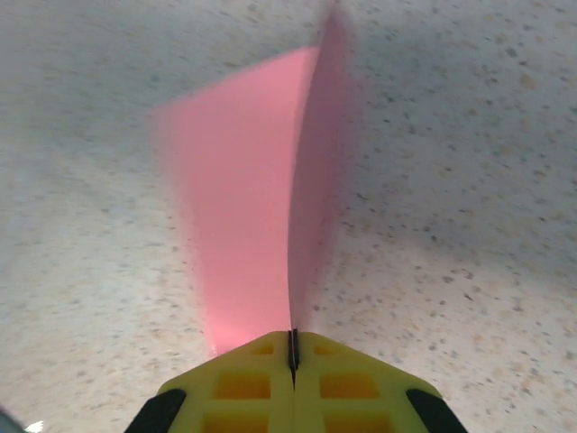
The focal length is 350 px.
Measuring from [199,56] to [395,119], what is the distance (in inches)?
5.60

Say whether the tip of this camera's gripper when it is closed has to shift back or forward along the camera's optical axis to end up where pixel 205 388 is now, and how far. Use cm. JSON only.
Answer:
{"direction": "back", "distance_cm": 2.9}

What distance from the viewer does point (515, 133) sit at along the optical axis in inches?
6.52

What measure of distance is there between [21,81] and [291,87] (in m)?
0.27

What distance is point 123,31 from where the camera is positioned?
0.27 metres

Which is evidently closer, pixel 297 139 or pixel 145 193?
pixel 297 139

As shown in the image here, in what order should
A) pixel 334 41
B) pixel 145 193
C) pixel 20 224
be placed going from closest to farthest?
pixel 334 41, pixel 145 193, pixel 20 224

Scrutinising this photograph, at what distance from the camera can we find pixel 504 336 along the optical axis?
162 mm

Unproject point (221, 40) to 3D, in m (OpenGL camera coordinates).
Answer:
(-0.046, 0.120, -0.234)

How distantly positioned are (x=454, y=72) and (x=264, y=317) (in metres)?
0.17

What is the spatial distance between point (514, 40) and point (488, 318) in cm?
13.4

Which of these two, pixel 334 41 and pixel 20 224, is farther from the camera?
pixel 20 224

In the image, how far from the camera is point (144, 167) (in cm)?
25.4

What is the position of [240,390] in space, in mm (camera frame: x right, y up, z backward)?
(-10, -35, -72)

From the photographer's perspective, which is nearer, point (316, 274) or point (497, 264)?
point (497, 264)

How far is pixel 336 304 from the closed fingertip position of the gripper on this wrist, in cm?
10.4

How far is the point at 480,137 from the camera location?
6.73 inches

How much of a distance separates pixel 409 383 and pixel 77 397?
29.2cm

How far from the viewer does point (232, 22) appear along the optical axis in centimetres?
23.2

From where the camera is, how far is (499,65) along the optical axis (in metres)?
0.17

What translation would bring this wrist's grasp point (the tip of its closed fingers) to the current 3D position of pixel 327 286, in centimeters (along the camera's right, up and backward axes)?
(2.0, -0.2, -10.3)

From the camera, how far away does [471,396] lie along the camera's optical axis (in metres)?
0.17

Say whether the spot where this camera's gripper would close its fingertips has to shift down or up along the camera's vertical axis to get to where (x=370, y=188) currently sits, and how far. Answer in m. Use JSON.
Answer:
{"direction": "up", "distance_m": 0.051}

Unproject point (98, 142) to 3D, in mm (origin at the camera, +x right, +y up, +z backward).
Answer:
(-149, 60, -274)

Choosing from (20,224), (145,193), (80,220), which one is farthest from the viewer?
(20,224)

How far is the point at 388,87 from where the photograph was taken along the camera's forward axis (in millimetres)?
190
